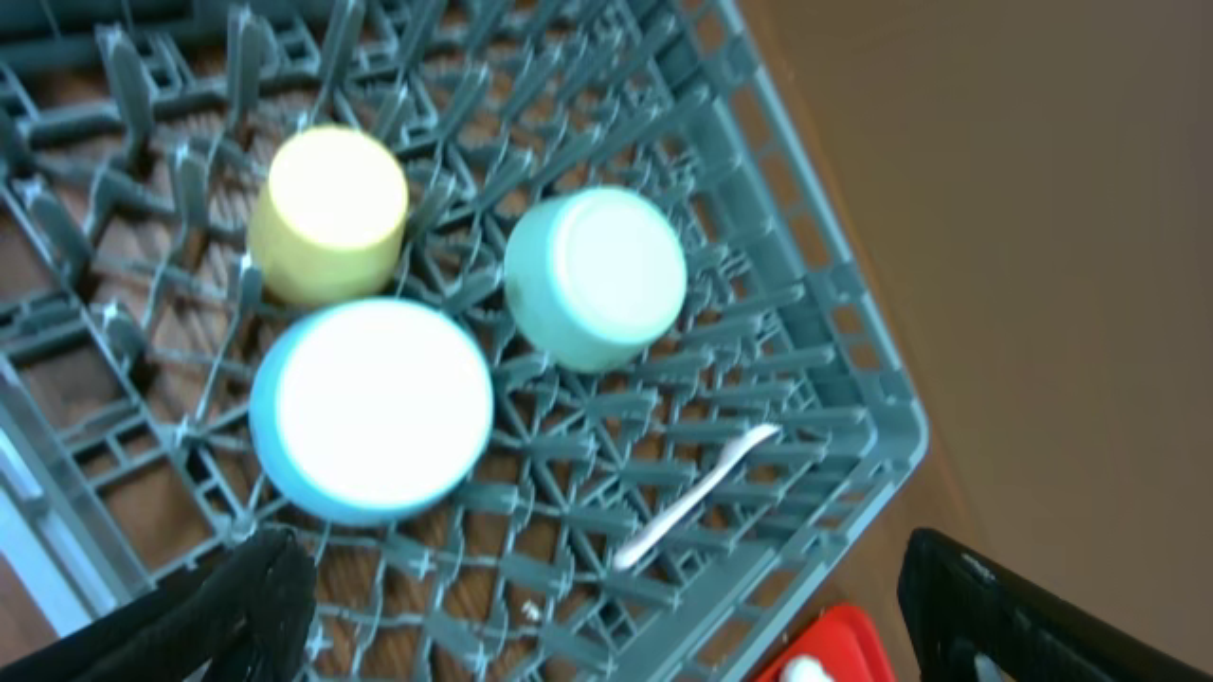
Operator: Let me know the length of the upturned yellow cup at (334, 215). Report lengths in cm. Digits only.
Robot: 9.3
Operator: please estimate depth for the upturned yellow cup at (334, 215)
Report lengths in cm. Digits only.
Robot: 27.7
